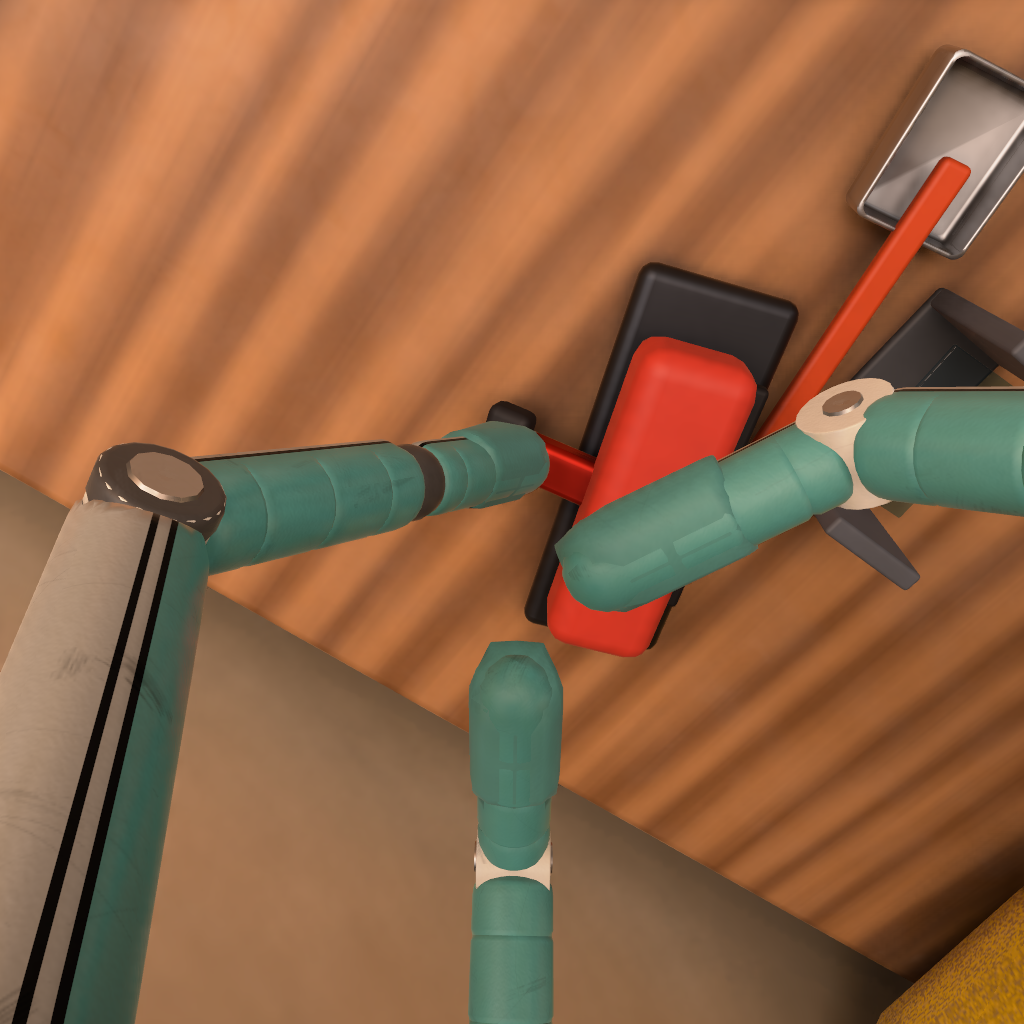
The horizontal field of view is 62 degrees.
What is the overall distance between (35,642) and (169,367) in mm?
395

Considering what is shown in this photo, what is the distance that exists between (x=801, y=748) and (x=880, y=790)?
0.066m

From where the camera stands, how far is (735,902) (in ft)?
2.446

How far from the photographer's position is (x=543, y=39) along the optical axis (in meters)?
0.363

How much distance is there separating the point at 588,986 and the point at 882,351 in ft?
1.454

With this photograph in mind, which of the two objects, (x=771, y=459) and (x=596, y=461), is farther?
(x=596, y=461)

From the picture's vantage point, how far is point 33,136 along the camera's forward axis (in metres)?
0.385

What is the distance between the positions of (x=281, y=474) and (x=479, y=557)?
37.4cm

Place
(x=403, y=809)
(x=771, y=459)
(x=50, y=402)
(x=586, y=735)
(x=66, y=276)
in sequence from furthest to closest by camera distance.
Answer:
(x=403, y=809), (x=586, y=735), (x=50, y=402), (x=66, y=276), (x=771, y=459)

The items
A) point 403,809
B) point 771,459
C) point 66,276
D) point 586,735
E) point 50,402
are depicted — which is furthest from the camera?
point 403,809

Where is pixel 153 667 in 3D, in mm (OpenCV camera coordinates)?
(-31, 13, 73)

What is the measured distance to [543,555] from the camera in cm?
47.0

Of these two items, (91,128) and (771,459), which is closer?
(771,459)

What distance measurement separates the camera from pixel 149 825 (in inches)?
2.50

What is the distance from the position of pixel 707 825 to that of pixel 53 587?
1.853ft

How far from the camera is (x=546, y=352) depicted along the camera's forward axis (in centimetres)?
42.6

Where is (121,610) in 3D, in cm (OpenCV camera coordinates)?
(-3.5, 0.9, 7.6)

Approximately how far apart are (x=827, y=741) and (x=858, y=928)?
185 millimetres

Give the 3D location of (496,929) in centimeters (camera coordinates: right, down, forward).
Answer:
(-0.3, 7.0, 14.3)

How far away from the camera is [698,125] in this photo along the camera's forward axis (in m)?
0.377

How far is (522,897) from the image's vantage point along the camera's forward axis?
0.145 metres

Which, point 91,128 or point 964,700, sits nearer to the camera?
point 91,128

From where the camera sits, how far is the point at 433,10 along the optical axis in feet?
1.177
